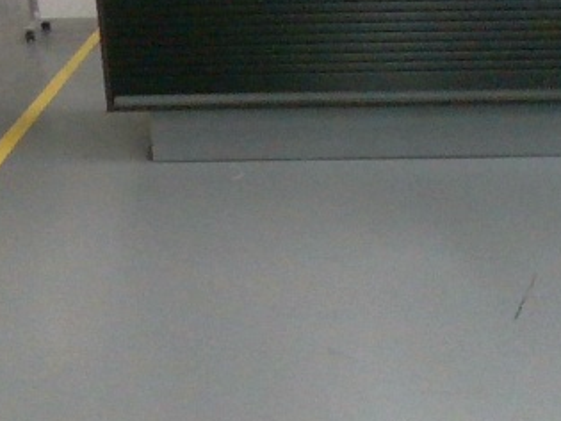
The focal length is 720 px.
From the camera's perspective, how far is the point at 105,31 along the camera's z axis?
1703 millimetres

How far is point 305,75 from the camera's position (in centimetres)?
179.1

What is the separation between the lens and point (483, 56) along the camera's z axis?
1802 millimetres

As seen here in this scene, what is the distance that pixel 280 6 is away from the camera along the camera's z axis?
1726mm

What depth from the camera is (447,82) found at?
182.1 centimetres

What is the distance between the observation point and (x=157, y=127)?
1.864 m

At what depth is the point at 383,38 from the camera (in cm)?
177.2

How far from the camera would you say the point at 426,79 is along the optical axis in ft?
5.957

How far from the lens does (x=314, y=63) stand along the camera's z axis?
1.782 m
